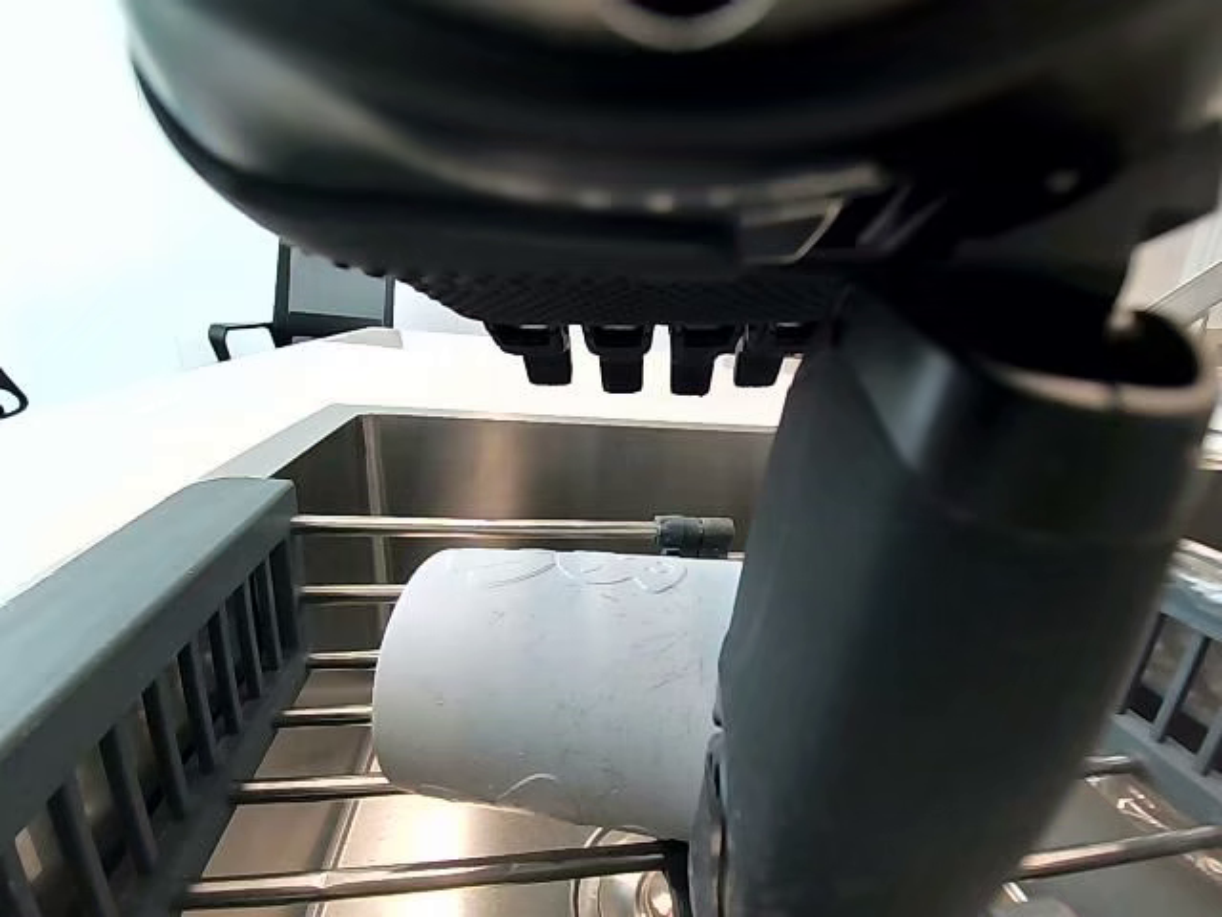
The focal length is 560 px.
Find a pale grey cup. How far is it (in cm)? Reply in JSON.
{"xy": [556, 688], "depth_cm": 12.2}
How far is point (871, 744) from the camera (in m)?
0.053
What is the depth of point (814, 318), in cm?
6.5
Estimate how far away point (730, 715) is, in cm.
7.4
